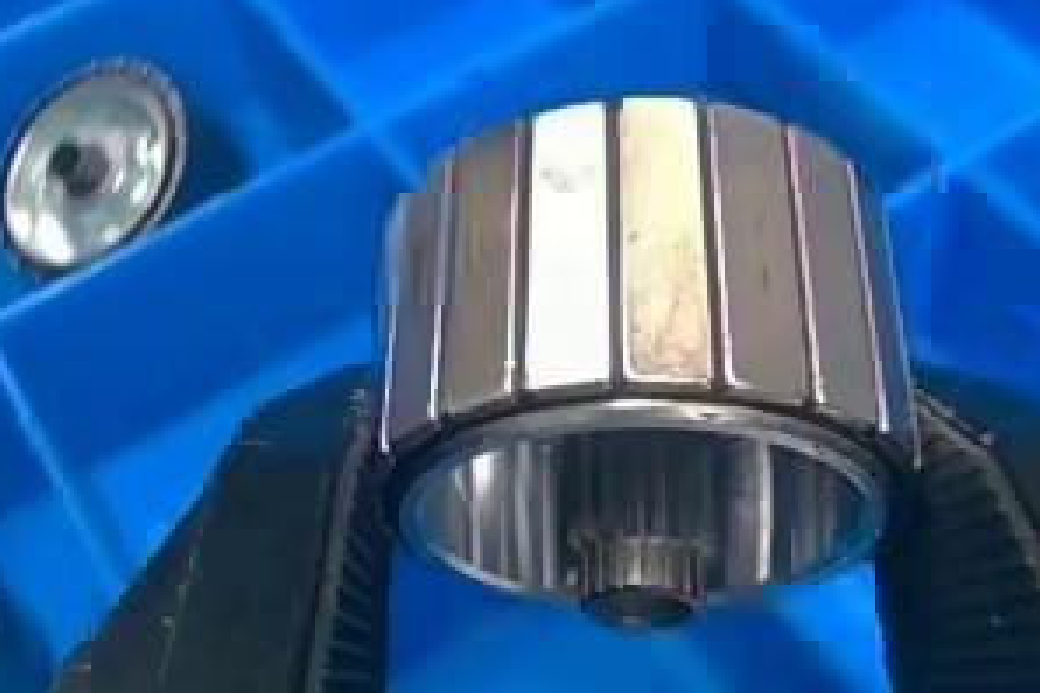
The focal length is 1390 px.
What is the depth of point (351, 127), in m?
0.184
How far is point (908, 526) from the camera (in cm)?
8.6
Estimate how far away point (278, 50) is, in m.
0.202
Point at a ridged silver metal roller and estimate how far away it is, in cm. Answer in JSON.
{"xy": [649, 421], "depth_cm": 7.7}
